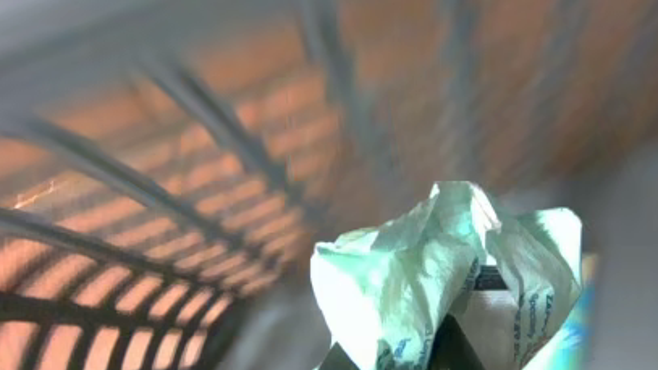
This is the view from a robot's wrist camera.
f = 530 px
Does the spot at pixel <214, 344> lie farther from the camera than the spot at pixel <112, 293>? yes
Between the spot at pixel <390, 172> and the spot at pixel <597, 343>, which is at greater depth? spot at pixel <597, 343>
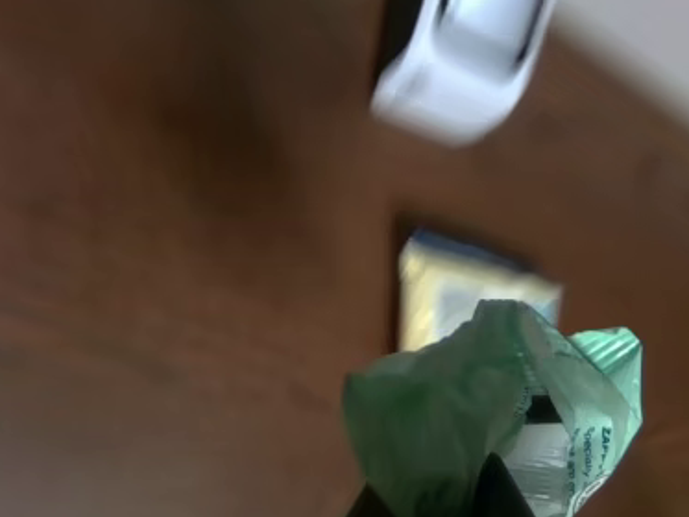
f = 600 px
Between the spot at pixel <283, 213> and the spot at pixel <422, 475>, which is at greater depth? spot at pixel <283, 213>
